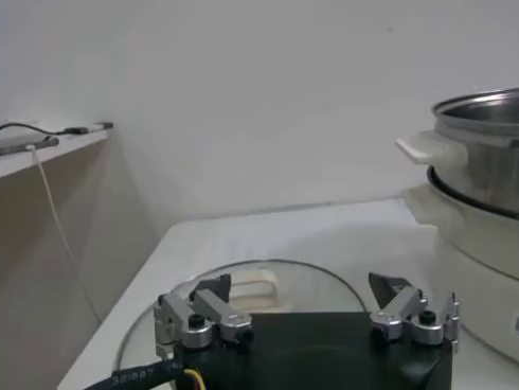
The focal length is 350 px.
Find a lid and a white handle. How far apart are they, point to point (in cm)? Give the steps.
Lid: at (318, 294), depth ≈ 45.5 cm
White handle: at (429, 147), depth ≈ 32.1 cm
Difference across the image ≈ 19.3 cm
Depth difference = 45.5 − 32.1 = 13.4 cm
Total distance = √(difference across the image² + depth difference²) = √(19.3² + 13.4²) = 23.5 cm
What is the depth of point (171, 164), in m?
0.71
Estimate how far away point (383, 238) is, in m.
0.58
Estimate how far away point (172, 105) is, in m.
0.68
